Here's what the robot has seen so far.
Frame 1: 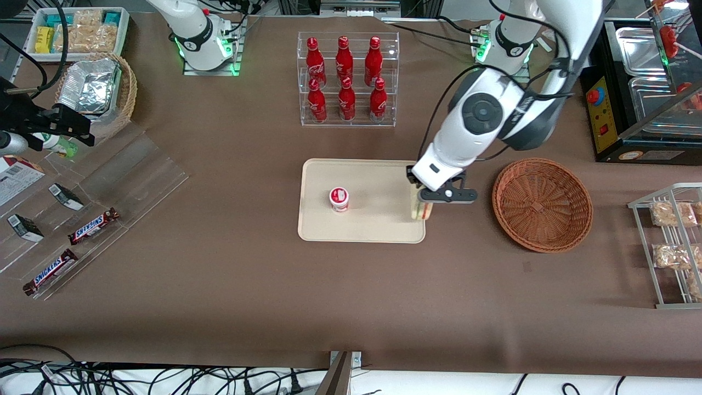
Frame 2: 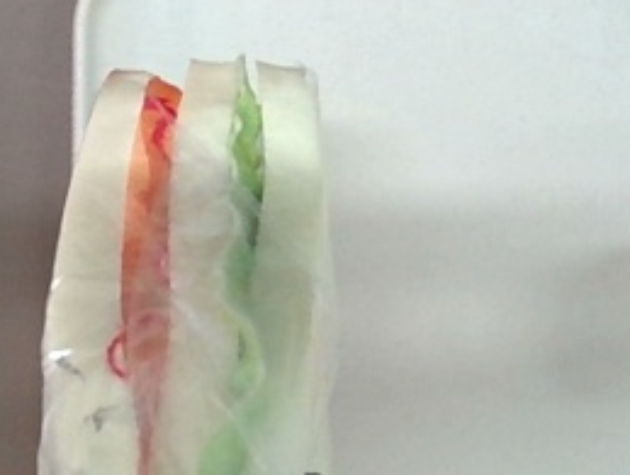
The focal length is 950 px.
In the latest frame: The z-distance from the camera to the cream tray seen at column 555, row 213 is 343 mm.
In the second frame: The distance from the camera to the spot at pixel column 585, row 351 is 355 mm.
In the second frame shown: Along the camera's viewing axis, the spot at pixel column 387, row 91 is 325 mm out.
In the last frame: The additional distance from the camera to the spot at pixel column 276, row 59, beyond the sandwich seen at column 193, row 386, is 168 mm.
